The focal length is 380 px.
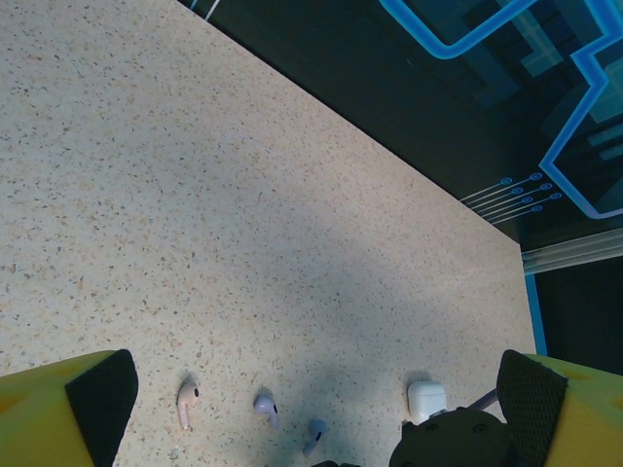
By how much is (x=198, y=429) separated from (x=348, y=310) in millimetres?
200

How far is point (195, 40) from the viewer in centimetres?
40.4

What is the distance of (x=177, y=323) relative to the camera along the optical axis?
30.4 cm

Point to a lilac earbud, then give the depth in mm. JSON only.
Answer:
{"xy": [265, 407], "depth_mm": 319}

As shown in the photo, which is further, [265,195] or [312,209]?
[312,209]

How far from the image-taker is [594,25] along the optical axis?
391mm

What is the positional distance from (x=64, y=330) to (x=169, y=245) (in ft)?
0.32

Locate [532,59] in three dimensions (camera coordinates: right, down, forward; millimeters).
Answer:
(255, -199, 431)

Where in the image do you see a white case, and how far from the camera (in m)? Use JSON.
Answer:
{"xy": [427, 399], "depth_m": 0.435}

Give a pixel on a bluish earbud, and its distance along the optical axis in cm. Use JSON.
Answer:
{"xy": [313, 432], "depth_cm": 34.3}

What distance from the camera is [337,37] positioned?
431 mm

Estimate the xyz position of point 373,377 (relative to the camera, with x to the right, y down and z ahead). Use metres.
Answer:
(0.069, 0.160, 0.421)

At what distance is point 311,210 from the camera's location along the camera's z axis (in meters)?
0.44

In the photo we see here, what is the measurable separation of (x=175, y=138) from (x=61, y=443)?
0.32 meters

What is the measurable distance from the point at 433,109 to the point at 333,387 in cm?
37.5

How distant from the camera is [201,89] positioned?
0.39 meters

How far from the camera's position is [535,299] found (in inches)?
31.30

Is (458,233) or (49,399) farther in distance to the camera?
(458,233)

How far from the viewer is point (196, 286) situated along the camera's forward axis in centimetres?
32.3

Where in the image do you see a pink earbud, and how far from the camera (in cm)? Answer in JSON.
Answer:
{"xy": [186, 403], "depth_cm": 28.5}

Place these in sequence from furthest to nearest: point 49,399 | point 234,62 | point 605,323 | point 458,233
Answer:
point 605,323 → point 458,233 → point 234,62 → point 49,399
